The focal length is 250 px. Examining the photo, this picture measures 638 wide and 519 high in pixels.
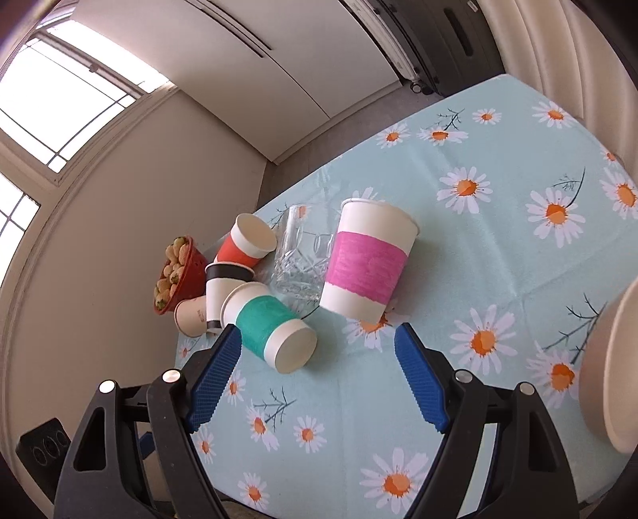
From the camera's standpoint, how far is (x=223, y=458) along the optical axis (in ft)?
0.827

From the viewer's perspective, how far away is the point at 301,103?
4.030 ft

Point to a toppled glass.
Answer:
(297, 260)

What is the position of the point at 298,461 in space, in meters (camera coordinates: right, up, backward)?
(-0.018, -0.202, -0.193)

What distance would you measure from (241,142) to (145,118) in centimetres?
69.4

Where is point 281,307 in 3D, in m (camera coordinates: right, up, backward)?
(-0.036, -0.043, -0.249)

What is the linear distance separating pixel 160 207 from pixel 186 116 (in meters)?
0.666

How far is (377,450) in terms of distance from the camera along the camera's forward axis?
0.520 ft

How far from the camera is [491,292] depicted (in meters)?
0.158

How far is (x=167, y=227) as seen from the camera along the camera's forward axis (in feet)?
2.727

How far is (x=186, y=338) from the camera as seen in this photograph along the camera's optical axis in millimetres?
456

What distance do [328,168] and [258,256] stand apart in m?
0.179

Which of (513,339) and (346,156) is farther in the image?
(346,156)

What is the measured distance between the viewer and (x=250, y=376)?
29.2 centimetres

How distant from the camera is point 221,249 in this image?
0.350 metres

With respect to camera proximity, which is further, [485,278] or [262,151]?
[262,151]

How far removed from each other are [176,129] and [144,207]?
542 mm

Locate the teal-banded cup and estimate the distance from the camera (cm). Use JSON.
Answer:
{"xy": [271, 325], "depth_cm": 22.3}

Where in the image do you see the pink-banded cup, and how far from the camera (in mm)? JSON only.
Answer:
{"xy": [369, 266], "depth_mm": 183}

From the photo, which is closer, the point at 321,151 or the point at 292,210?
the point at 292,210
